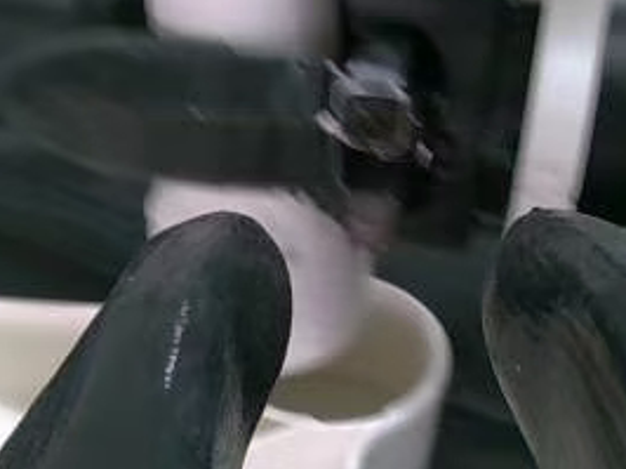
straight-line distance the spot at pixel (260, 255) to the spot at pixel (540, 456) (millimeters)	32
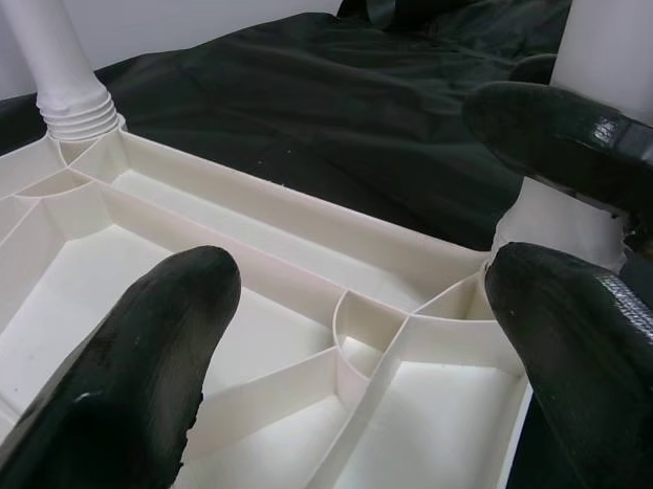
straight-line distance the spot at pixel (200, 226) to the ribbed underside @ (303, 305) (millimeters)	70
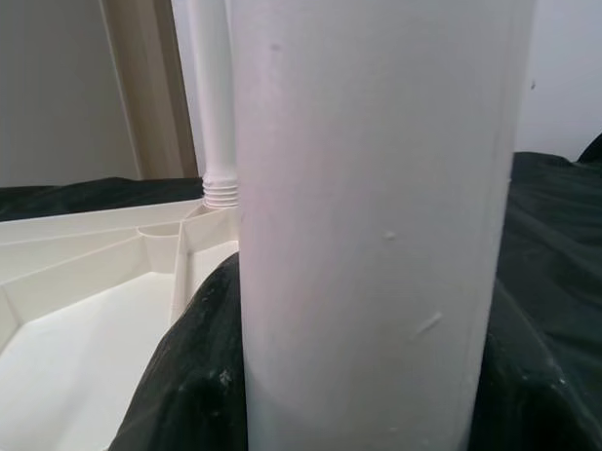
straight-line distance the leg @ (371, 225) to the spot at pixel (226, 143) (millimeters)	269
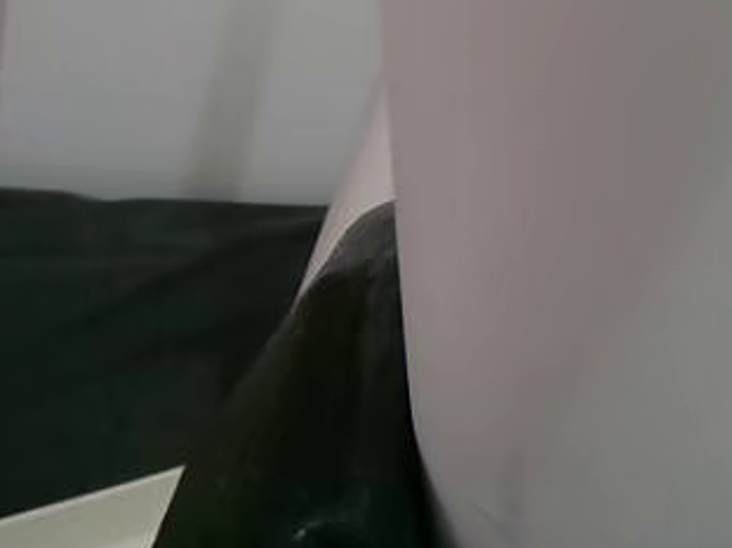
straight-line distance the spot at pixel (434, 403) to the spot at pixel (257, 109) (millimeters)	405
